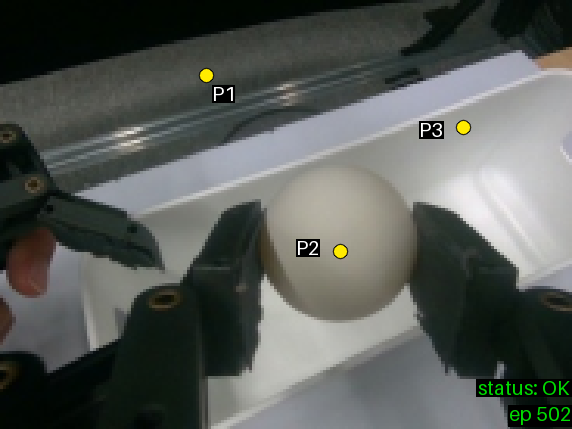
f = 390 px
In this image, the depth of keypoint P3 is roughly 0.224 meters.
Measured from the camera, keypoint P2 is 0.087 meters away.
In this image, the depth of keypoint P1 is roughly 1.216 meters.
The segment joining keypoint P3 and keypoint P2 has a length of 0.175 meters.
